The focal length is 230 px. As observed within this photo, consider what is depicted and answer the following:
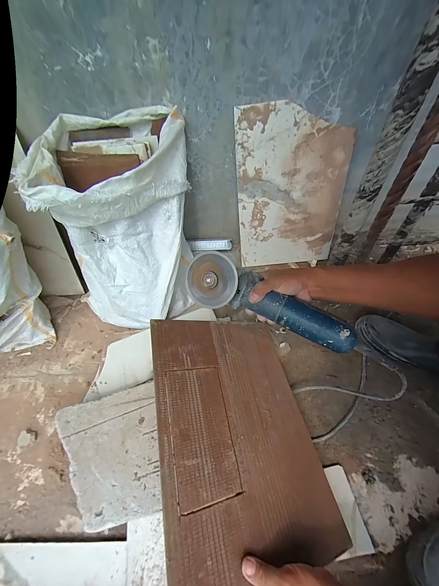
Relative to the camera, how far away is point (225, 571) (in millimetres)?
288

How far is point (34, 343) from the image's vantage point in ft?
2.02

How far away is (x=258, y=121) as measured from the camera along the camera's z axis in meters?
0.49

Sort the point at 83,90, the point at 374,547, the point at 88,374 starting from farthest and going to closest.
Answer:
1. the point at 88,374
2. the point at 83,90
3. the point at 374,547

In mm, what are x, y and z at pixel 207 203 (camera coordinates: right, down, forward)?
(-33, -255, 662)

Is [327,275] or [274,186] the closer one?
[327,275]

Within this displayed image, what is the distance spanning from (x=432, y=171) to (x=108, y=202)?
2.578ft

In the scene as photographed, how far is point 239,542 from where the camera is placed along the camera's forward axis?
30.9 cm

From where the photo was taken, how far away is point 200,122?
50.5 centimetres

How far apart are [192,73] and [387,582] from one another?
36.41 inches

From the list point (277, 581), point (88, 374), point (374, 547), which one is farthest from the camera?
point (88, 374)

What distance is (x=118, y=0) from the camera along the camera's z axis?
0.37 metres

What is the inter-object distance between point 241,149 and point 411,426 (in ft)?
2.28

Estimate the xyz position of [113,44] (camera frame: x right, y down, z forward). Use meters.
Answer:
(-0.186, -0.436, 0.408)

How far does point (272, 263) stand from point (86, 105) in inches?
22.91

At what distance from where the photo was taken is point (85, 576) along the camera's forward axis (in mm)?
378

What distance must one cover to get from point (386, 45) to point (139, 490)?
2.919ft

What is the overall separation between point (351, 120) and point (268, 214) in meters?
0.25

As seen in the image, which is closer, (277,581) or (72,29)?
(277,581)

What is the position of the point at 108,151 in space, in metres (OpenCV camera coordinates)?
(-0.227, -0.288, 0.475)

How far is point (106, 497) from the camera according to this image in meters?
0.38

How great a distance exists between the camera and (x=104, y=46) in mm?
410

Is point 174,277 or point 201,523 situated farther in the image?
point 174,277
